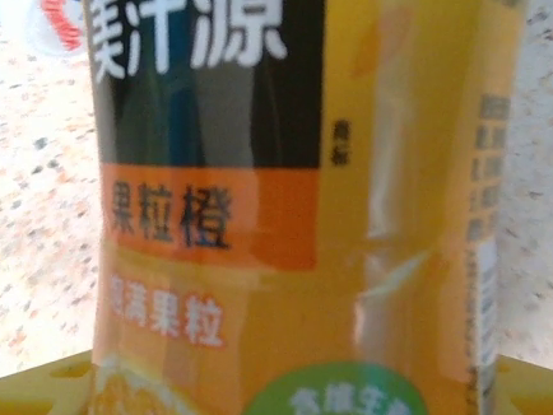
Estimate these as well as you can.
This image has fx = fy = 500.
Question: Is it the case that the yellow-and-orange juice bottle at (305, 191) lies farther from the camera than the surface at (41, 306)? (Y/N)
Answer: N

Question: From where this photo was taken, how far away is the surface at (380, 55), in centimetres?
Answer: about 4.8 cm

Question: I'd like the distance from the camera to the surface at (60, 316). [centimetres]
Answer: about 16.1 cm

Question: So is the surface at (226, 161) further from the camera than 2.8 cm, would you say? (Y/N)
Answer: Y

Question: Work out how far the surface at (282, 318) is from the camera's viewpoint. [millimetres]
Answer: about 50 mm

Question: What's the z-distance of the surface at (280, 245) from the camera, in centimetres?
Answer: about 5.0 cm

